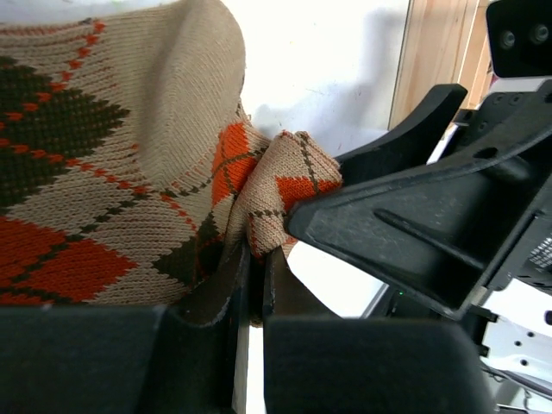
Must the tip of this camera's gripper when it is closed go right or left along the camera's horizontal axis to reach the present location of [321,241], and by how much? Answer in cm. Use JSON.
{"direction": "right", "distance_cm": 2.4}

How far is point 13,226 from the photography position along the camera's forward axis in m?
0.078

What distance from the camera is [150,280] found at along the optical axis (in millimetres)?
100

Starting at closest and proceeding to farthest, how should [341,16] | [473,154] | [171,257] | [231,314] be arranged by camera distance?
[231,314], [171,257], [473,154], [341,16]

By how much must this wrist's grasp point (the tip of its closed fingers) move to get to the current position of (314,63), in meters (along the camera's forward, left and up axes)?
(0.028, -0.027, 0.095)

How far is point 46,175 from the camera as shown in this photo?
8.0cm

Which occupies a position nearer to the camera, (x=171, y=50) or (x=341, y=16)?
(x=171, y=50)

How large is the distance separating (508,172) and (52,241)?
6.04 inches

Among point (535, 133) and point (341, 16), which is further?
point (341, 16)

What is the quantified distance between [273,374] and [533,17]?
0.213 metres

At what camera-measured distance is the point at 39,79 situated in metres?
0.075

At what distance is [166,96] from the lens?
86 mm

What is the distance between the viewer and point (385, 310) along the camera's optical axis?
495 mm

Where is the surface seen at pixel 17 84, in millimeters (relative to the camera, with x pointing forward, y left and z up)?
(72, 55, 27)

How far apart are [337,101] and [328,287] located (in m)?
0.157

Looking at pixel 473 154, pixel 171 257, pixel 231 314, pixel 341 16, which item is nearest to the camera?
pixel 231 314

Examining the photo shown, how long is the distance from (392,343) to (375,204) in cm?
10.4

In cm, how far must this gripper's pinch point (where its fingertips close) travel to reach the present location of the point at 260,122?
5.7

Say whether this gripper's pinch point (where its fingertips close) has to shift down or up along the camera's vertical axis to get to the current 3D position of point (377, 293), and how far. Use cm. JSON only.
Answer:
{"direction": "down", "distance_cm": 9.9}

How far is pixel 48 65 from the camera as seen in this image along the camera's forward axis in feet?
0.249

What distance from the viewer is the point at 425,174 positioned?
0.127m

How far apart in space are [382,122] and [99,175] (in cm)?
25.7

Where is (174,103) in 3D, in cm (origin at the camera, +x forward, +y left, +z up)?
(8.9, 2.6, 2.8)

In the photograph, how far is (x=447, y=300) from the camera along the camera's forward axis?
138 millimetres

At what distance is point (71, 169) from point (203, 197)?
0.039 meters

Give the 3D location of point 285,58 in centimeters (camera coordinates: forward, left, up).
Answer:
(15.6, -0.5, 7.0)

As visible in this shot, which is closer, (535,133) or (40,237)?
(40,237)
